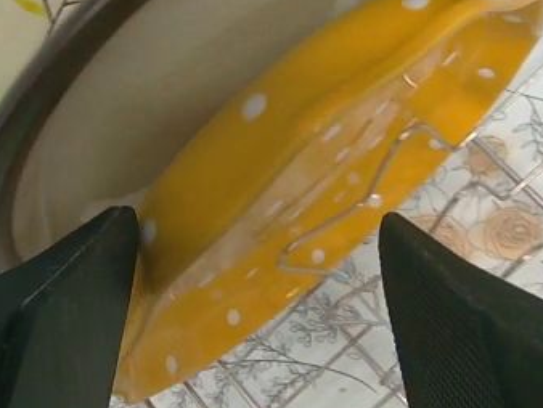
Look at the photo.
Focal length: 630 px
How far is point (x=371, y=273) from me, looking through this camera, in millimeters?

335 mm

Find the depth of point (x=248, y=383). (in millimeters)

361 mm

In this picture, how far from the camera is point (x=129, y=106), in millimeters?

164 mm

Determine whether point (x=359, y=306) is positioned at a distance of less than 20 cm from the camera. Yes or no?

no

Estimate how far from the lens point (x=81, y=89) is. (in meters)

0.146 m

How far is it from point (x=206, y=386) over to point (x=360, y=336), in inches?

3.7 in

